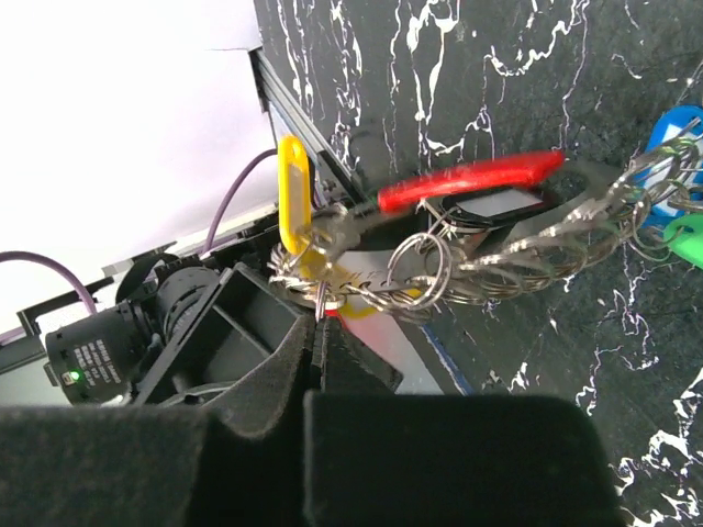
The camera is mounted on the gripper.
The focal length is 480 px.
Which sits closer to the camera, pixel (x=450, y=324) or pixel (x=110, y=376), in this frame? Pixel (x=110, y=376) sits closer.
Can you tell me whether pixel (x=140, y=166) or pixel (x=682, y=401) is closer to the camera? It looks like pixel (x=682, y=401) is nearer.
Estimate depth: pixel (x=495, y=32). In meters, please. It's 0.211 metres away.
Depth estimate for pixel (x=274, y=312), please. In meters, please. I'd estimate 0.212 metres.
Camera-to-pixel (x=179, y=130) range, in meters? Depth: 0.663 metres.
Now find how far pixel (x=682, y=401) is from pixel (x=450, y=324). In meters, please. It comes to 0.204 metres.
